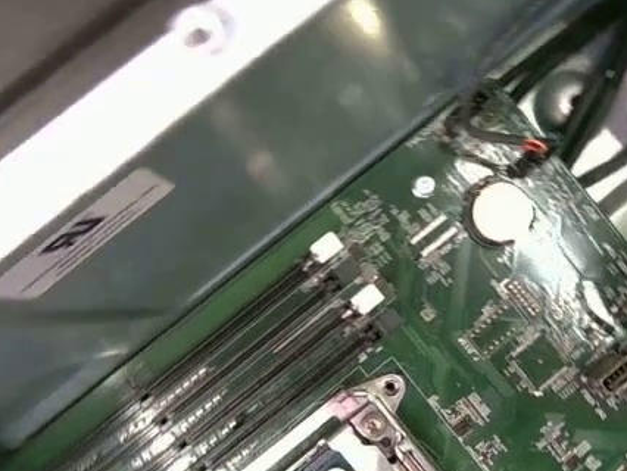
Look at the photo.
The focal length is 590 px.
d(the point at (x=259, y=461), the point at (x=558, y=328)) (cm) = 11.2
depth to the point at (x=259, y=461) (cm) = 19.2
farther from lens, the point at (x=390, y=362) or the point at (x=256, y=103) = point at (x=390, y=362)
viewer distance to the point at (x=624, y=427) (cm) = 18.9
